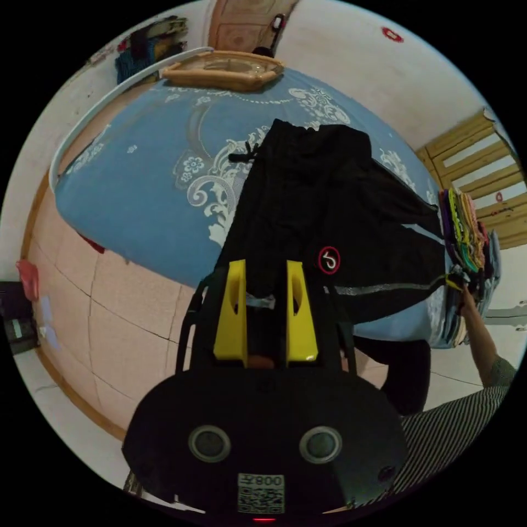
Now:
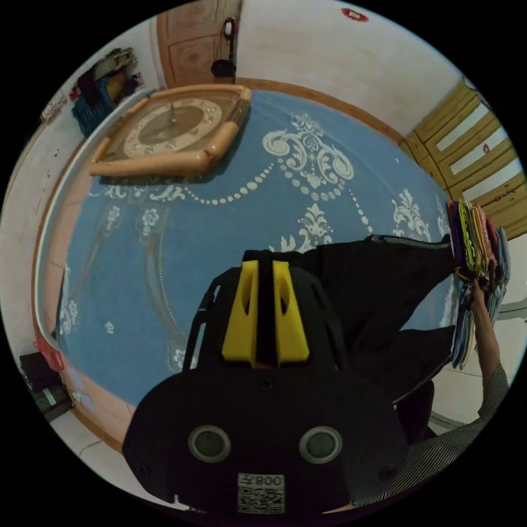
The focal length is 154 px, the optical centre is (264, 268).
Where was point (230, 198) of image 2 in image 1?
[261, 103]
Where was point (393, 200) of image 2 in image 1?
[381, 149]
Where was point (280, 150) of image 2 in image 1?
[299, 96]
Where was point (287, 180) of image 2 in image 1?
[301, 107]
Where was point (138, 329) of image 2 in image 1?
[161, 147]
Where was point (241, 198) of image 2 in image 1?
[268, 104]
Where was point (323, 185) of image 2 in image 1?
[325, 117]
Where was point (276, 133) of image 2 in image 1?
[298, 89]
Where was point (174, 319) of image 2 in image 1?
[200, 140]
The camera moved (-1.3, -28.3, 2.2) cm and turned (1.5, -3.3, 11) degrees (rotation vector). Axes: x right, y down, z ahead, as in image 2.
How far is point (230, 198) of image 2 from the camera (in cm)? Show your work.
Same point in image 1: (261, 103)
Lens distortion: too large to triangulate
Depth by eye ≈ 24.2 cm
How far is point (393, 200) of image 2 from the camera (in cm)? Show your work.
Same point in image 1: (381, 149)
Lens distortion: too large to triangulate
Depth by eye ≈ 30.3 cm
